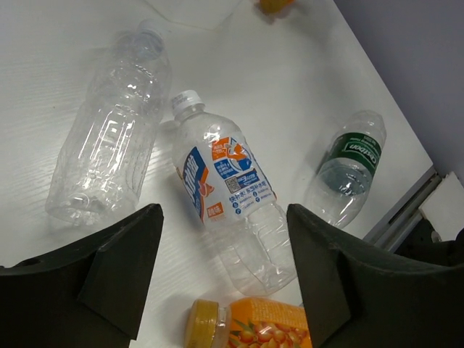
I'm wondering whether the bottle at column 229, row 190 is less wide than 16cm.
yes
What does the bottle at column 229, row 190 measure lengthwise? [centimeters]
about 19.1cm
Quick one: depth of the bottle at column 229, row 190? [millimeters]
about 232mm
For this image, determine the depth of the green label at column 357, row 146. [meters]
about 0.351m
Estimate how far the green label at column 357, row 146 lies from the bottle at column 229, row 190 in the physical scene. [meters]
about 0.203m
